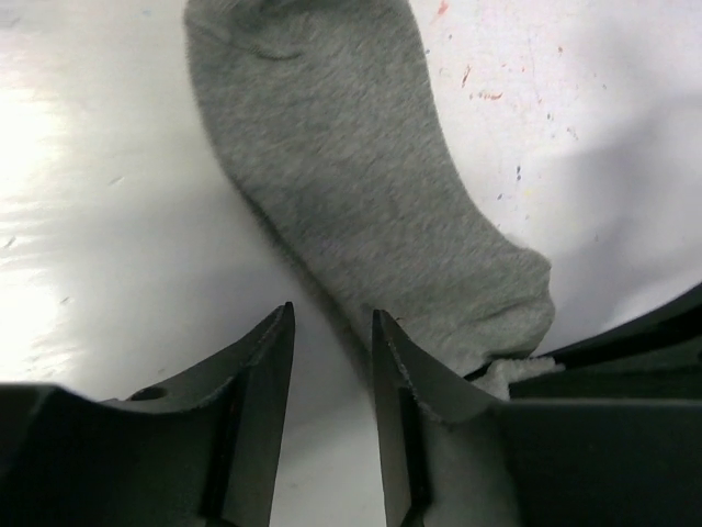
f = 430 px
- How far apart sideways are the gripper tips and the grey knitted sock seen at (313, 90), and in what direction? A rough figure will do.
- 7 millimeters left.
- Approach-axis distance from fingertips to the grey knitted sock, please.
[1] 28 millimeters [2] 59 millimeters [3] 41 millimeters
- [2]
